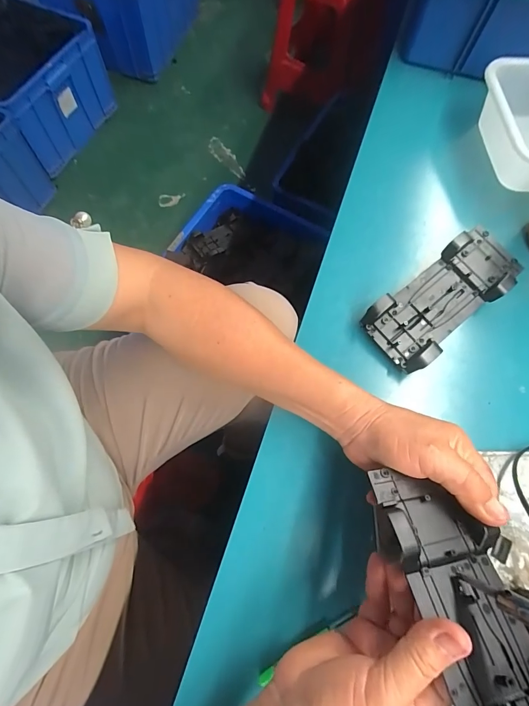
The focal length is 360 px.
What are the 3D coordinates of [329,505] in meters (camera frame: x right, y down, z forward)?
(0.059, 0.139, 0.322)

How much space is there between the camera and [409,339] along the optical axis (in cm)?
36.6

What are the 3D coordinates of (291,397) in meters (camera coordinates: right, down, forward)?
(0.023, 0.039, 0.304)

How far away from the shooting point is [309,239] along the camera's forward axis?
2.894 ft

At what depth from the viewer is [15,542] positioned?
0.717 feet

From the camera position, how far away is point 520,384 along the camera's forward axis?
0.370 metres

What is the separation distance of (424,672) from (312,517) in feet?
0.452

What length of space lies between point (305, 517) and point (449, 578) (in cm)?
12.3

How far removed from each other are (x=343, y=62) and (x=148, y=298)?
1431 mm

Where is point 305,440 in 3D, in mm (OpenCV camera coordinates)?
(38, 83, 334)

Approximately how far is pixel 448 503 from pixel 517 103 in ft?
1.811

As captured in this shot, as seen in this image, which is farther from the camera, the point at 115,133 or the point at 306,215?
the point at 115,133

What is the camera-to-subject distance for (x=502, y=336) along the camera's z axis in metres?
0.385

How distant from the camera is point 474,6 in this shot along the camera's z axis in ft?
1.437

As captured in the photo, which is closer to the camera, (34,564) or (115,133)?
(34,564)

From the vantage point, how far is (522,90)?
1.564 ft

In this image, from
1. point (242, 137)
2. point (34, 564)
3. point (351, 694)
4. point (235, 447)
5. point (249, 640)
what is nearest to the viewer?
point (351, 694)

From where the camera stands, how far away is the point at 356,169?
0.438 meters

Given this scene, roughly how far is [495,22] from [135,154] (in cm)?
119.5

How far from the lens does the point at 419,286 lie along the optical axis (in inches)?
15.02

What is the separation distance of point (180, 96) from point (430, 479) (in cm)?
163.2

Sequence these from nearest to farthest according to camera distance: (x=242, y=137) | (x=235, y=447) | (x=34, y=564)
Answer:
(x=34, y=564)
(x=235, y=447)
(x=242, y=137)

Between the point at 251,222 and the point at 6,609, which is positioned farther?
the point at 251,222
